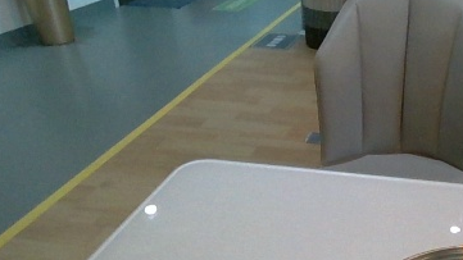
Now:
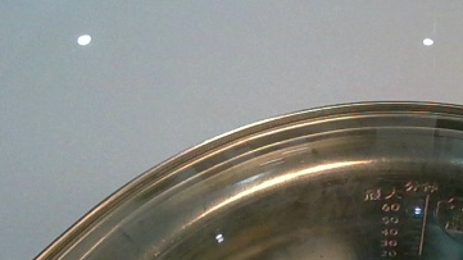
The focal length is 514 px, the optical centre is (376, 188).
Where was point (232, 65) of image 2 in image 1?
[362, 233]
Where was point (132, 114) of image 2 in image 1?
[306, 257]
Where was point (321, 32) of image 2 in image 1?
[415, 216]
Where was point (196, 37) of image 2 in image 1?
[338, 214]
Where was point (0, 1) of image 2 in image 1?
[214, 186]
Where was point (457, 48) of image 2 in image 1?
out of view
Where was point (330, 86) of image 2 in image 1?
[424, 248]
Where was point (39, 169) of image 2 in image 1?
out of view
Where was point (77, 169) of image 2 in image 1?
out of view
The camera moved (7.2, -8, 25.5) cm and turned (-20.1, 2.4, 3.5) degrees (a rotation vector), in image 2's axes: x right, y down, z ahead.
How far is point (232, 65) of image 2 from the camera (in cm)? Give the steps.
In image 1: (362, 233)
Lens distortion: small
With the camera's turn undone = (362, 233) rotated by (20.1, -2.4, -3.5) degrees = (337, 51)
Disparity in x = 337 - 232 = 105 px
Pixels from centre = 337 - 376 = -39 px
Depth = (focal length * move right - pixels from centre * move ahead) / disparity = (514 * 7.2 - (-39) * 25.5) / 105 = (3700.8 - (-994.5)) / 105 = 4695.3 / 105 = 44.7 cm
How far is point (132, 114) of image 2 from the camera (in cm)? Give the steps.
In image 1: (306, 257)
Lens distortion: small
With the camera's turn undone = (306, 257) rotated by (20.1, -2.4, -3.5) degrees = (281, 79)
Disparity in x = 281 - 132 = 149 px
Pixels from centre = 281 - 376 = -95 px
Depth = (focal length * move right - pixels from centre * move ahead) / disparity = (514 * 7.2 - (-95) * 25.5) / 149 = (3700.8 - (-2422.5)) / 149 = 6123.3 / 149 = 41.1 cm
